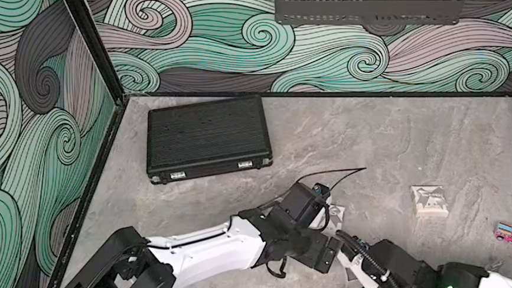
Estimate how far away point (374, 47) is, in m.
1.170
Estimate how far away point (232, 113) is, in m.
1.113
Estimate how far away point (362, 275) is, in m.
0.900
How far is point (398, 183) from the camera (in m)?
1.052
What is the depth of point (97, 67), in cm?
116.8
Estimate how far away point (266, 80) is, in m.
1.235
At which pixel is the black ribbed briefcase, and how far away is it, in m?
(222, 136), 1.047 m
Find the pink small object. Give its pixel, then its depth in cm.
(502, 231), 93.0 cm
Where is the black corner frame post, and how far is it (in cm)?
(112, 78), 120.4 cm
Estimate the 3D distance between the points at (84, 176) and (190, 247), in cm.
71.3
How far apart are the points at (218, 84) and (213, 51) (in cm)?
10.1
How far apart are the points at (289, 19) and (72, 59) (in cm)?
53.7
